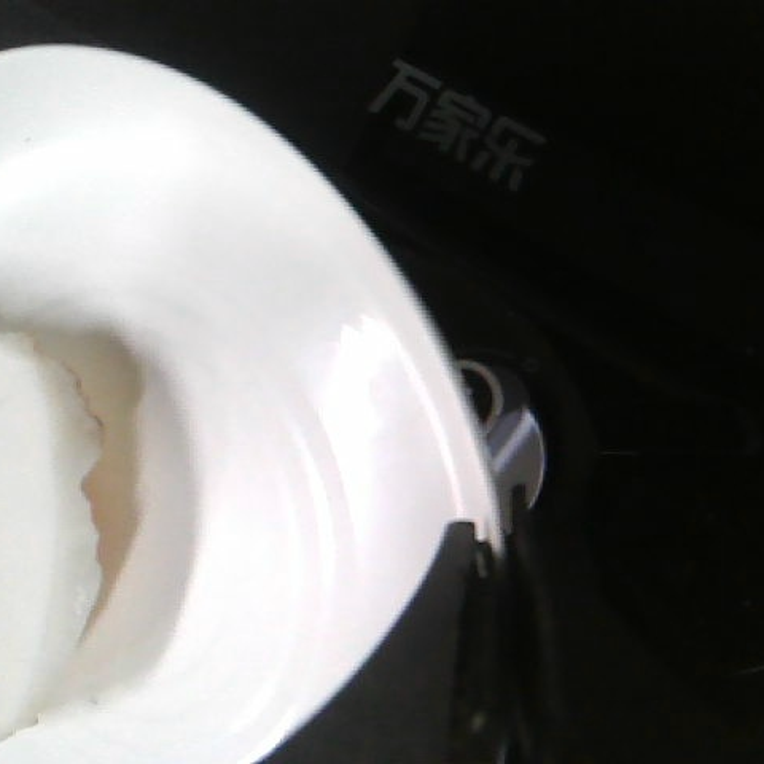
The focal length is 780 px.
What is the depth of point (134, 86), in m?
0.128
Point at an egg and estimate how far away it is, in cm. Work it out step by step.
Location: (40, 433)
Opposite edges: (42, 355), (42, 707)
Size in the image = 707 − 355 = 352 px
Physical size ≈ 6.5 cm
Depth = focal length × physical size / size in the image = 780 × 6.5 / 352 = 14.4 cm
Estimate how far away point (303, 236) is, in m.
0.127
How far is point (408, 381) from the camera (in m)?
0.122
